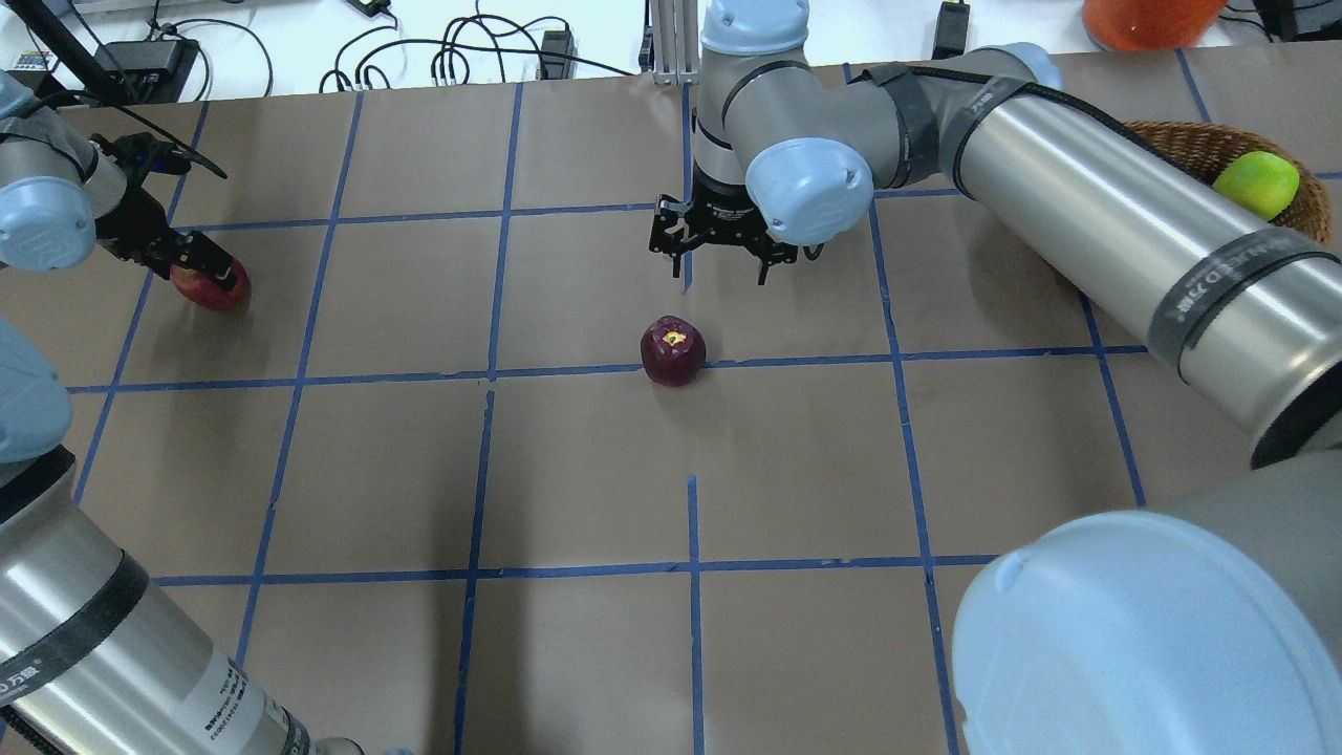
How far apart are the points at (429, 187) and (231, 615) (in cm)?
58.8
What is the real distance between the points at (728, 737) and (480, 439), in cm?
42.2
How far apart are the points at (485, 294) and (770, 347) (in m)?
0.37
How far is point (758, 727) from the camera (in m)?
0.72
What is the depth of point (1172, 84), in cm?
102.3
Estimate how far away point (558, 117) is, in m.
1.05
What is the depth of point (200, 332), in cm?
94.3
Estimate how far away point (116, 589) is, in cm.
39.8
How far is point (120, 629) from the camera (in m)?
0.40
